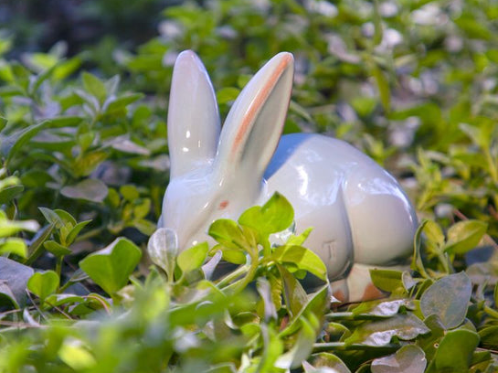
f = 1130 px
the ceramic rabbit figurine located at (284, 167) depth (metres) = 0.688
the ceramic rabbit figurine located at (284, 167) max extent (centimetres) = 17.0
